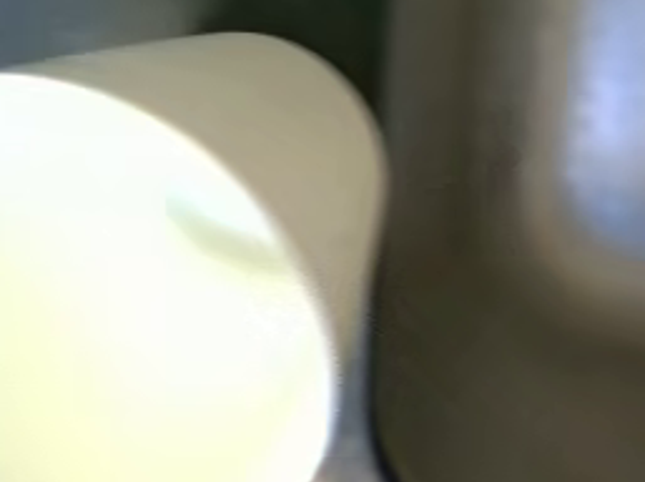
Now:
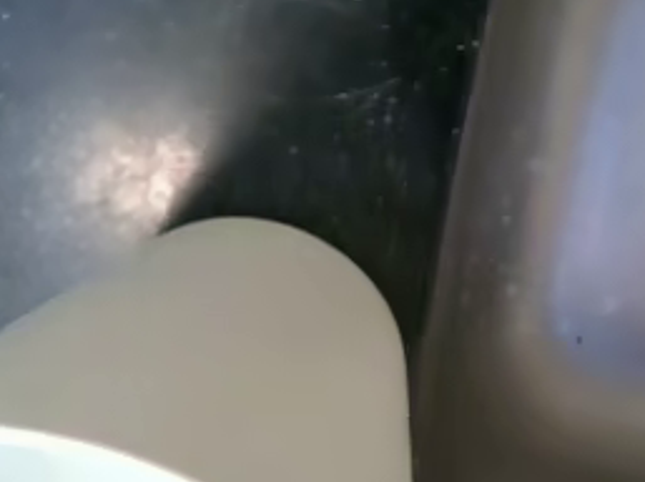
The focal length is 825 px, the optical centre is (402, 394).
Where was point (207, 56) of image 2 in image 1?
out of view
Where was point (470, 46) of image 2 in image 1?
out of view
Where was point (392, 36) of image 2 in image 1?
out of view
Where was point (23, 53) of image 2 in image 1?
out of view
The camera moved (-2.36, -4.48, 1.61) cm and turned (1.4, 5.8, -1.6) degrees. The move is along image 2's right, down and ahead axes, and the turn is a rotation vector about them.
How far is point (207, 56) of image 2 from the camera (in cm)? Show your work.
In image 1: out of view, so can't triangulate
Depth by eye ≈ 12.4 cm
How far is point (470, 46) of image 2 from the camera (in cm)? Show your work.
In image 1: out of view, so can't triangulate
Depth by eye ≈ 12.2 cm
